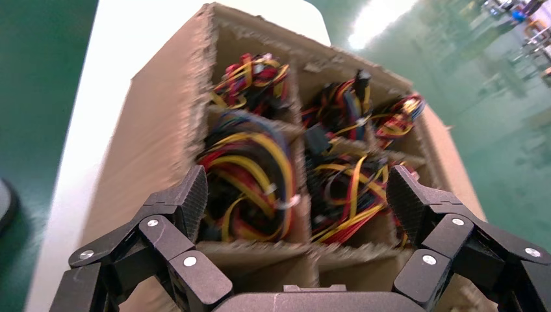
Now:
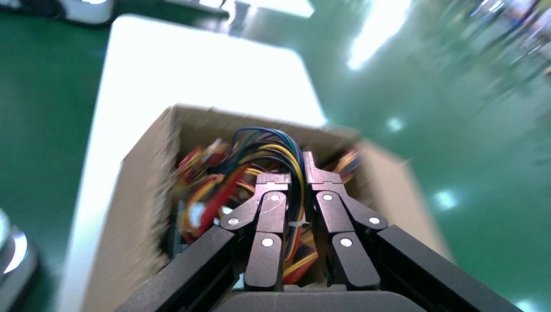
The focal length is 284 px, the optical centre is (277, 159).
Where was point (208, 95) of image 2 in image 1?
hidden
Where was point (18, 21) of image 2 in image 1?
out of view
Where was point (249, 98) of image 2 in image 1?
hidden
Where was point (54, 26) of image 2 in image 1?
out of view
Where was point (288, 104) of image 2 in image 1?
hidden
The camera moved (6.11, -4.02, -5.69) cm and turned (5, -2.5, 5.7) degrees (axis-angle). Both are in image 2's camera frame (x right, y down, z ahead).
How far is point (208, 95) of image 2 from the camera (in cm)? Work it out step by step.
Match in image 1: hidden, so can't triangulate
Depth by eye ≈ 70.8 cm
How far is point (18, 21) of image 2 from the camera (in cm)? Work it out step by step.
Match in image 1: out of view, so can't triangulate
Depth by eye ≈ 132.8 cm
